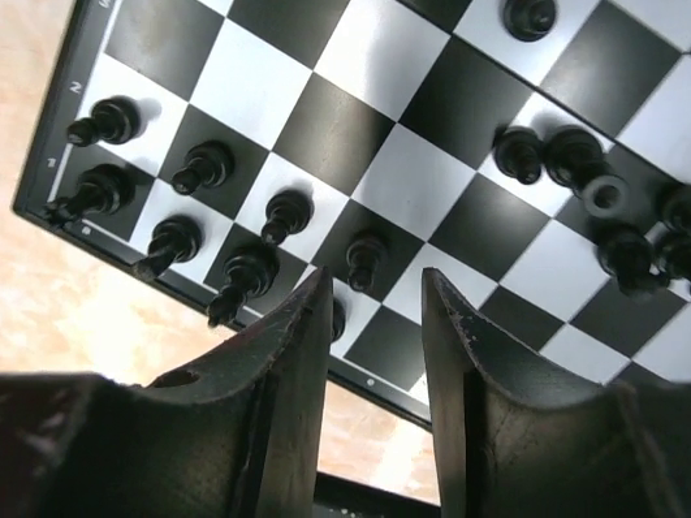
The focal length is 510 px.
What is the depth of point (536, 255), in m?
0.18
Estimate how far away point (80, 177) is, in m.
0.18
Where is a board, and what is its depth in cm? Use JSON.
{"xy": [319, 33], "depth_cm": 15.9}
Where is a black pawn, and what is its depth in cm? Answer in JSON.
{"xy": [113, 121], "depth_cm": 16.7}
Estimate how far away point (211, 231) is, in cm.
18.9
